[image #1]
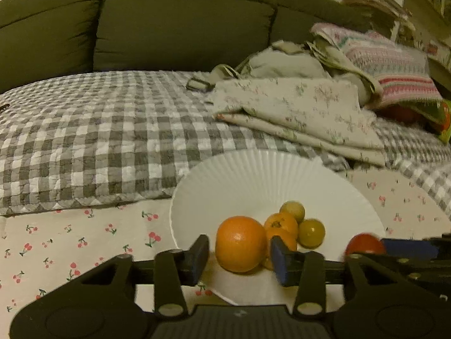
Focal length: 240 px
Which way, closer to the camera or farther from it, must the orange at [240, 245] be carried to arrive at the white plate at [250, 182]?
farther
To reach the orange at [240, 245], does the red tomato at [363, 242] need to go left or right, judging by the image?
left
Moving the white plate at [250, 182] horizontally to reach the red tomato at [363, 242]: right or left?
right
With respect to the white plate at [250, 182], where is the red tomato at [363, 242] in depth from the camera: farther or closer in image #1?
closer
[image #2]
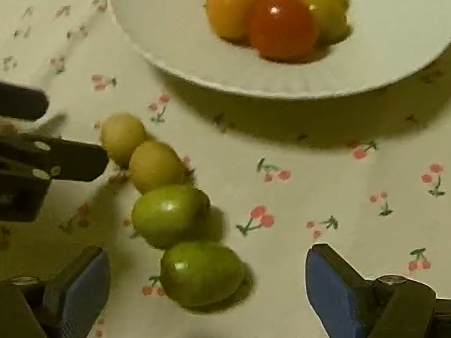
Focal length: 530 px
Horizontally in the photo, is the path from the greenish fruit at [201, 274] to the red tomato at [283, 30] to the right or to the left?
right
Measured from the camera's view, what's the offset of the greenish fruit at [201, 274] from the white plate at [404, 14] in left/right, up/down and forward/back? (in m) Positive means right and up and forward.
[-0.120, -0.127, -0.090]
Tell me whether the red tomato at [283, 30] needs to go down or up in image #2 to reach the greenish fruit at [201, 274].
down
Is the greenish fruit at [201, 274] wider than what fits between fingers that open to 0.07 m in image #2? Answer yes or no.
No
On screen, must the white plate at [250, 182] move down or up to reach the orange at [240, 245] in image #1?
down
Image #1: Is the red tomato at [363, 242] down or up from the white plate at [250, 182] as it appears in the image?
down
